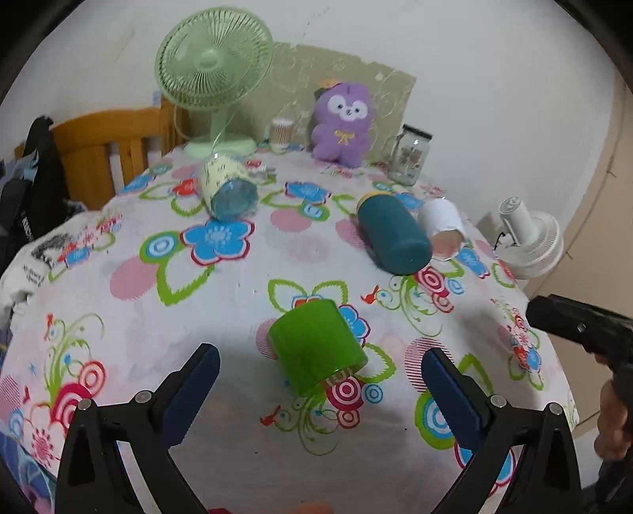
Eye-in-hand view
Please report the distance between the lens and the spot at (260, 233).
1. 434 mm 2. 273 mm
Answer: 2. 273 mm
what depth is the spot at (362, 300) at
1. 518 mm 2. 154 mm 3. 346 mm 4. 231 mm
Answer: 4. 231 mm
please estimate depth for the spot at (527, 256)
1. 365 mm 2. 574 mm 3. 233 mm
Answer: 2. 574 mm
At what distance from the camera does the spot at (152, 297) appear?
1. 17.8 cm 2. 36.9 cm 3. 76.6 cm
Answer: 1. 17.8 cm
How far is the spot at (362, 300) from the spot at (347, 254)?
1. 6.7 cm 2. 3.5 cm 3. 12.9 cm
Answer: 1. 6.7 cm
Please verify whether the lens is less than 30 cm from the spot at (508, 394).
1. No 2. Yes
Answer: 2. Yes
